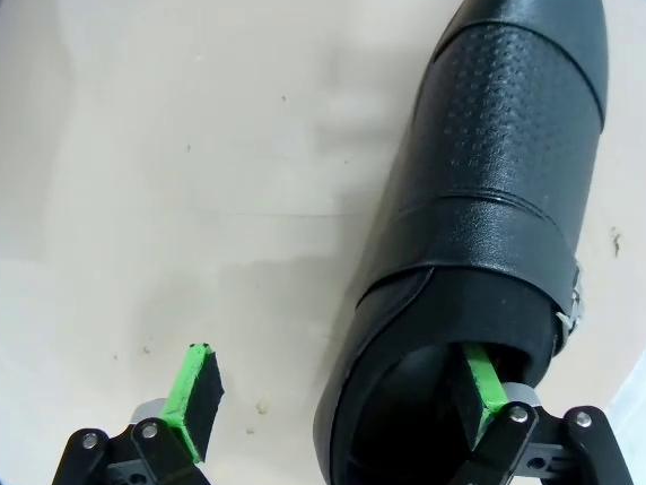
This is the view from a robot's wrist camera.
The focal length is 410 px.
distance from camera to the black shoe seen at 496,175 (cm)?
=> 11.6 centimetres from the camera.
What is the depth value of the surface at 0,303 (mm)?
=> Approximately 229 millimetres.
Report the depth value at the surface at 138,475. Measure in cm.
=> I'd estimate 8.6 centimetres.
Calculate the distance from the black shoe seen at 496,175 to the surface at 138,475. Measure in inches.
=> 5.2 inches or so.
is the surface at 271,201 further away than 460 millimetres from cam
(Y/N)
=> N.
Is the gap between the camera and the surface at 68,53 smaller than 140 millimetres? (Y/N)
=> N.
